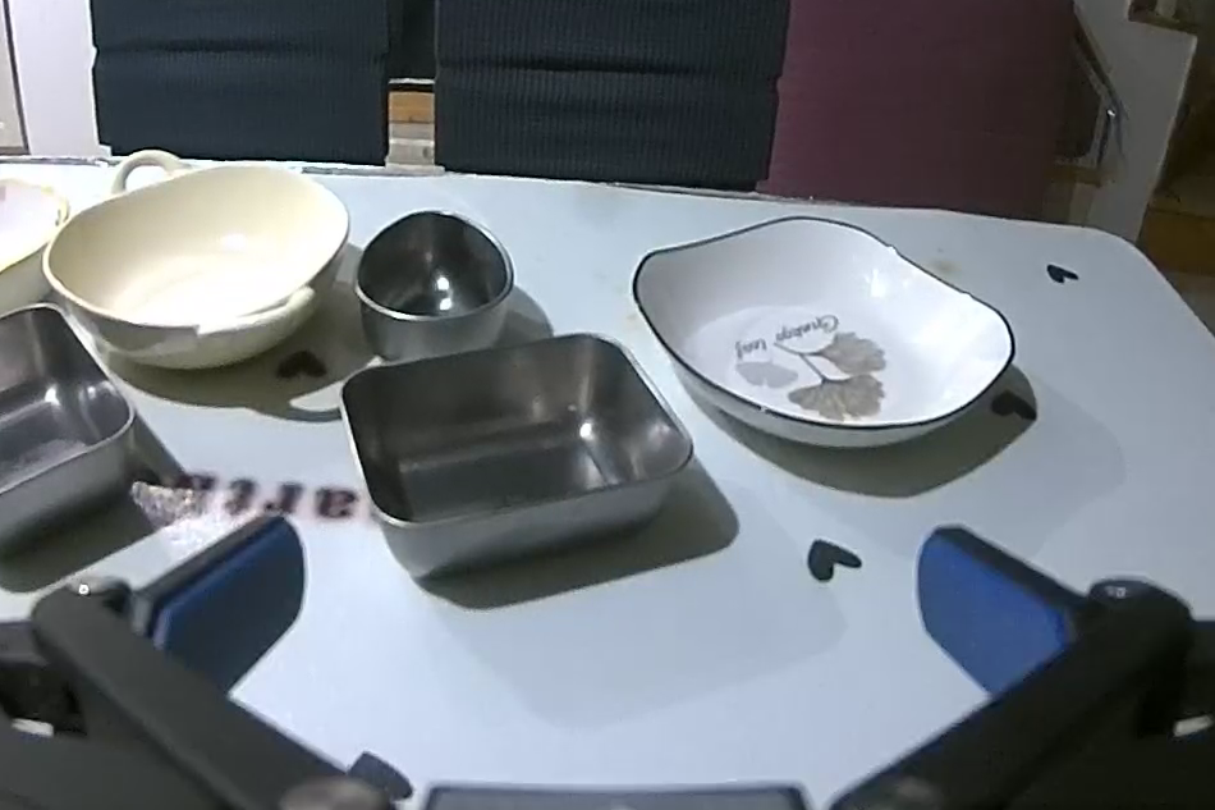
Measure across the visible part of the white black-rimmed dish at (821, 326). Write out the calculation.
Actual size ≈ 19.2 cm
Edges: (652, 332), (1013, 332)
Size in the image = 1013 − 652 = 361 px
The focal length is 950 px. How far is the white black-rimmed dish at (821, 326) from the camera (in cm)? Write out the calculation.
Depth = focal length × actual size ÷ size in the image = 950 × 19.2 ÷ 361 = 50.5 cm
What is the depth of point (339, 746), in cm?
28.0
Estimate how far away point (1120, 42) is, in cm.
204.8
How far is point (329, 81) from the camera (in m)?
1.032
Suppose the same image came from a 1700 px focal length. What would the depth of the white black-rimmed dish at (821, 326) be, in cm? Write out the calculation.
Depth = focal length × actual size ÷ size in the image = 1700 × 19.2 ÷ 361 = 90.4 cm
